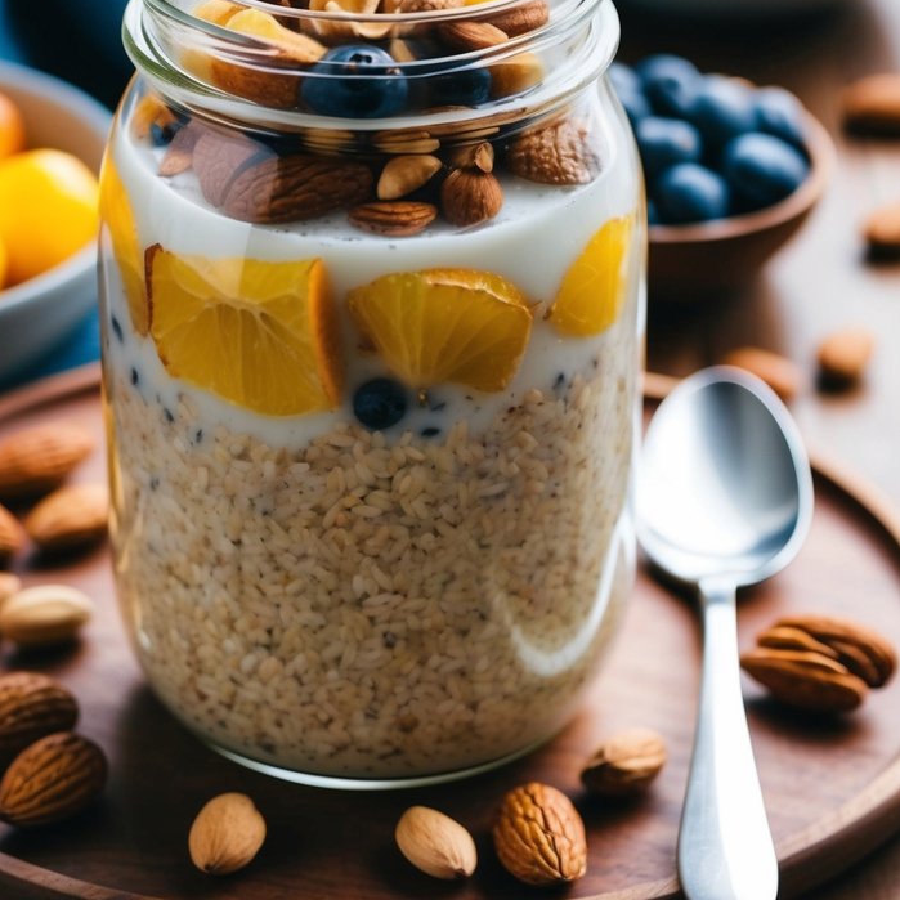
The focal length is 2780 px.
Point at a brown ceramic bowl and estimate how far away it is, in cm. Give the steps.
Pixel: (734, 237)
Opposite edges: (652, 296), (833, 165)
Size in the image = √((833 - 652)² + (296 - 165)²) = 223 px
Actual size ≈ 4.1 cm
Depth = focal length · actual size / size in the image = 2780 · 4.1 / 223 = 51.1 cm
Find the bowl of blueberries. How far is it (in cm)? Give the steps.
Pixel: (719, 171)
Opposite edges: (690, 61), (737, 287)
Size in the image = √((737 - 690)² + (287 - 61)²) = 231 px
Actual size ≈ 4.3 cm
Depth = focal length · actual size / size in the image = 2780 · 4.3 / 231 = 51.7 cm
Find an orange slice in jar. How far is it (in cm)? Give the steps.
Pixel: (247, 328)
Opposite edges: (146, 276), (341, 377)
Size in the image = √((341 - 146)² + (377 - 276)²) = 220 px
Actual size ≈ 2.9 cm
Depth = focal length · actual size / size in the image = 2780 · 2.9 / 220 = 36.6 cm
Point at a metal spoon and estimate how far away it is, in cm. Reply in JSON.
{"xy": [721, 551], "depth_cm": 43.7}
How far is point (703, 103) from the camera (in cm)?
52.7
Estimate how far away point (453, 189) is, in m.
0.367
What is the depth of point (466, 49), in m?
0.367
